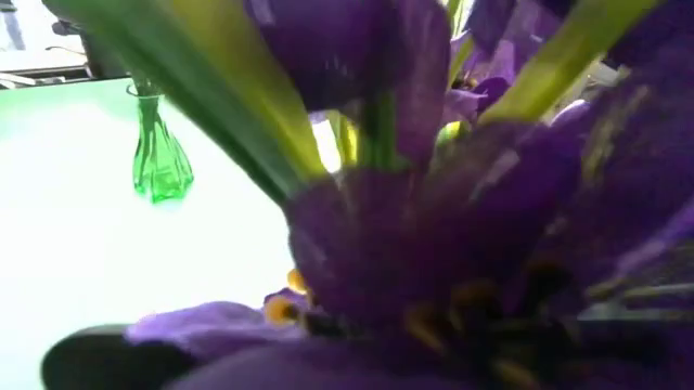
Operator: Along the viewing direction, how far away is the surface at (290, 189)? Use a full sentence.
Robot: The estimated depth of the surface at (290, 189) from the camera is 6.7 centimetres.
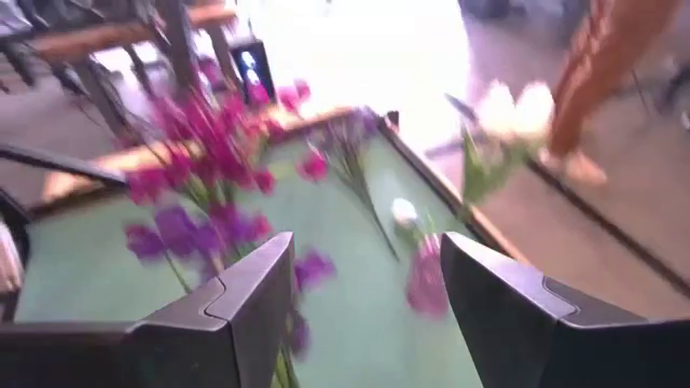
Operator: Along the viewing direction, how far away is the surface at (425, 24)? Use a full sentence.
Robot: The estimated depth of the surface at (425, 24) from the camera is 327.8 centimetres.
